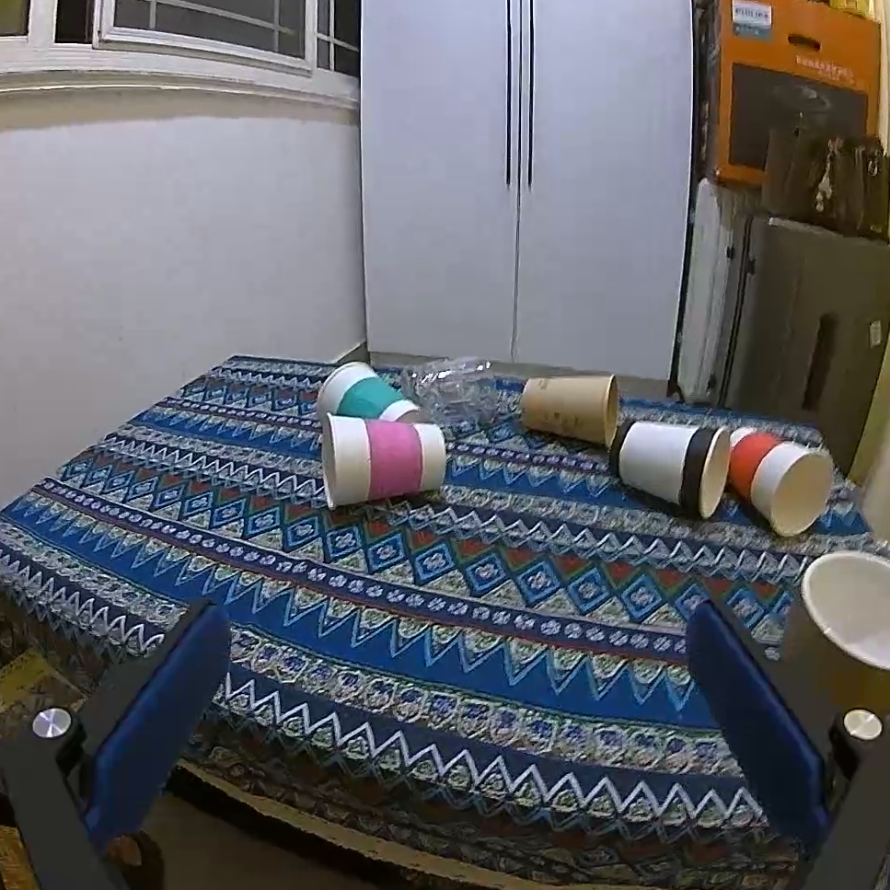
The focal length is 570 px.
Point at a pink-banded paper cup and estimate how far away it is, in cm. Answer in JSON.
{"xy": [370, 460], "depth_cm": 42.7}
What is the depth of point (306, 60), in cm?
124.9
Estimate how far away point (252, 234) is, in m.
1.229
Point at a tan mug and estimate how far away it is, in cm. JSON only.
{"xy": [866, 627], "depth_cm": 25.9}
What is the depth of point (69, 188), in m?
0.698
